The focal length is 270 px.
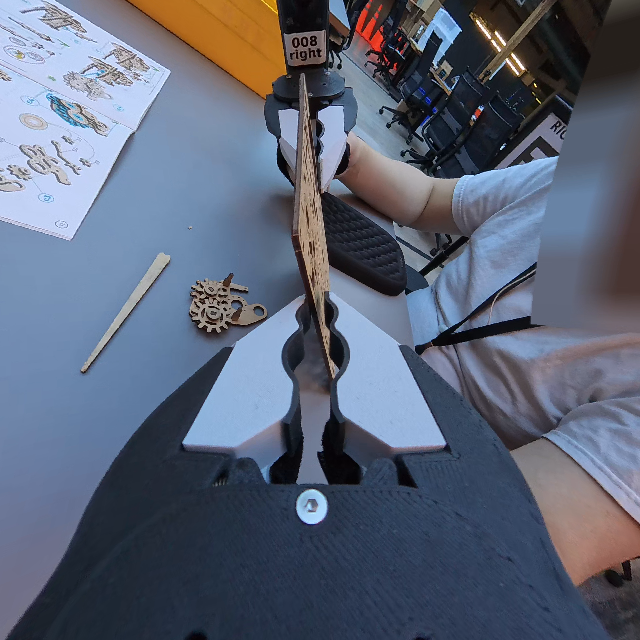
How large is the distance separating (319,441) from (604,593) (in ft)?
8.080

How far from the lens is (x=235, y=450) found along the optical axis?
6.4cm

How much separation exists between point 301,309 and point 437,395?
64 mm

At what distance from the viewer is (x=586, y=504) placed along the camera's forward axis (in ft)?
0.708

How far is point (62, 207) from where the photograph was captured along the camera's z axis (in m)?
0.193

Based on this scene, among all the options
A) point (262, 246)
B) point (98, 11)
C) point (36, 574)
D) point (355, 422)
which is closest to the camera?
point (355, 422)

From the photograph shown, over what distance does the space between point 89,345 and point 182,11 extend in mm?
489

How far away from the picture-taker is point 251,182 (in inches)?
12.96

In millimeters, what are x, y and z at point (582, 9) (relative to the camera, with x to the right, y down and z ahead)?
(4536, -5371, 4639)

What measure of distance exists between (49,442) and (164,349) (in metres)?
0.071

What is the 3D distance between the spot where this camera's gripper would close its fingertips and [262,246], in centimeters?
16.0

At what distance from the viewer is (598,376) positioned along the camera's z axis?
27.3 cm

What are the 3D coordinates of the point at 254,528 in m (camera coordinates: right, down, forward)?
(-0.012, 0.037, 0.047)

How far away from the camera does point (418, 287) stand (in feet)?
2.256

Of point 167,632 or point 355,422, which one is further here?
point 355,422

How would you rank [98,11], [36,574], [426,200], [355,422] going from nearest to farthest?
[355,422]
[36,574]
[98,11]
[426,200]

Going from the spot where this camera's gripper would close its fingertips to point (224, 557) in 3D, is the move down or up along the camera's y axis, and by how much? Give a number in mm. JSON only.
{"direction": "down", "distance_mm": 53}

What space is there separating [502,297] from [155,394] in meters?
0.396

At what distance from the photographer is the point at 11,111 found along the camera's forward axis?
0.668 ft

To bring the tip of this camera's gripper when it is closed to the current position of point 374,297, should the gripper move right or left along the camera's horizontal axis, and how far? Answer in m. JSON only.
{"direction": "right", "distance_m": 0.073}

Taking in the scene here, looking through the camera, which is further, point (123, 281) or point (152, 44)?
point (152, 44)

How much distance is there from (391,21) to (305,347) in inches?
285.86

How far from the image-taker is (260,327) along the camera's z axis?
0.106m

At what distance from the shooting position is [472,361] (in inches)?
14.64

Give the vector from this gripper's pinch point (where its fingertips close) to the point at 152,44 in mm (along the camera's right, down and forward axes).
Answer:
(-219, -347, 199)

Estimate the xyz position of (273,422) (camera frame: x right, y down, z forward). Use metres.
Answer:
(-0.012, 0.027, 0.069)

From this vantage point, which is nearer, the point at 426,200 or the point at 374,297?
the point at 374,297
